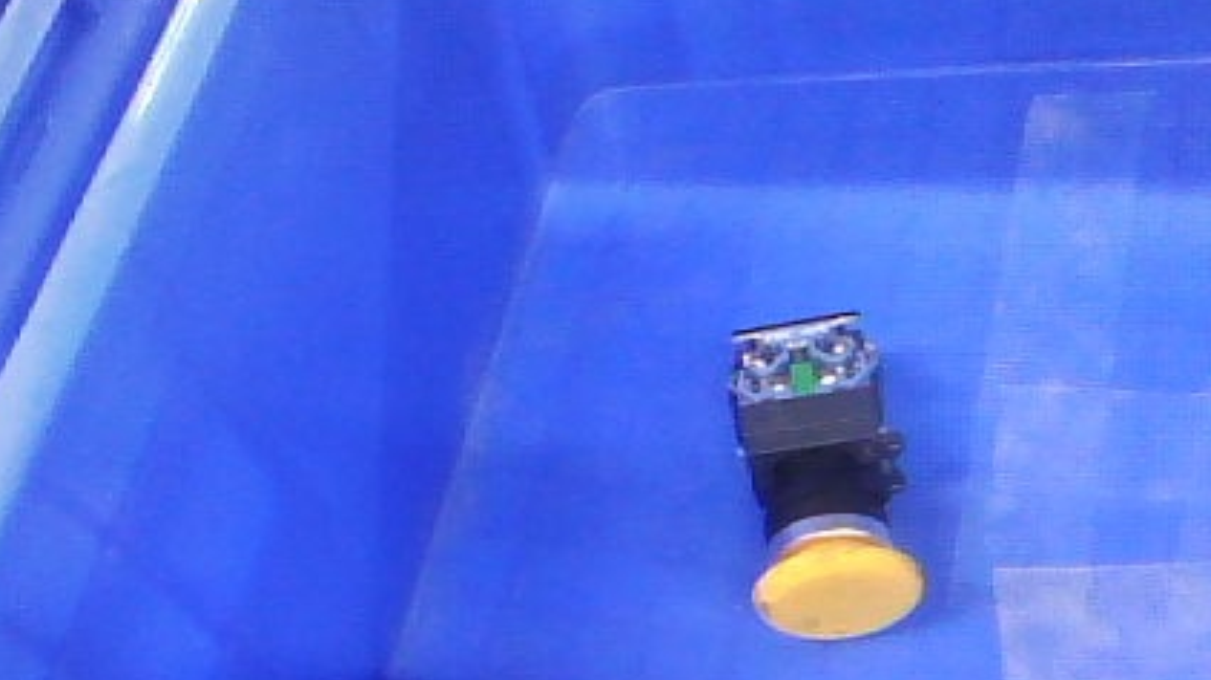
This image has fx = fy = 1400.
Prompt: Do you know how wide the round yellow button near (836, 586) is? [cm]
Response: I'd estimate 3.4 centimetres.

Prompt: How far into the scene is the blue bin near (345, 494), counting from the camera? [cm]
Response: 33.9 centimetres from the camera.

